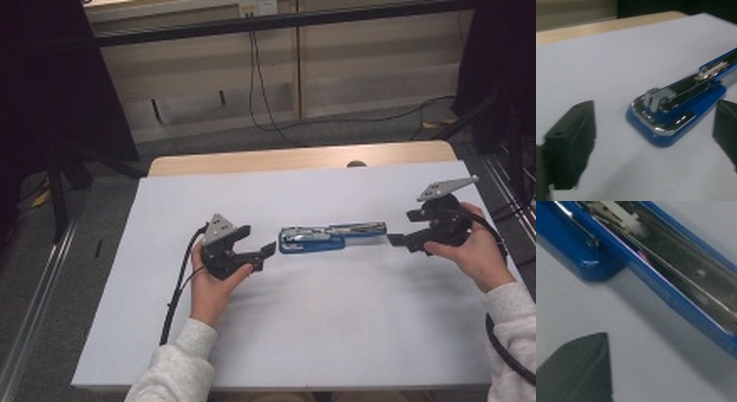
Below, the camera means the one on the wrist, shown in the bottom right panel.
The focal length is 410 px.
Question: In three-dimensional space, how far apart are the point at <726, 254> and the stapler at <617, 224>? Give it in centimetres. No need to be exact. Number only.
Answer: 6

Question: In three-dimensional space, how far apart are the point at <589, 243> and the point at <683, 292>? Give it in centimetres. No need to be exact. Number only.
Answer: 6

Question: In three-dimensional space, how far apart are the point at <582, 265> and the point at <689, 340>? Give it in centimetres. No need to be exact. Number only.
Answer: 6

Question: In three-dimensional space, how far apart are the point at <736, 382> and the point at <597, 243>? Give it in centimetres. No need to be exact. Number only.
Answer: 9

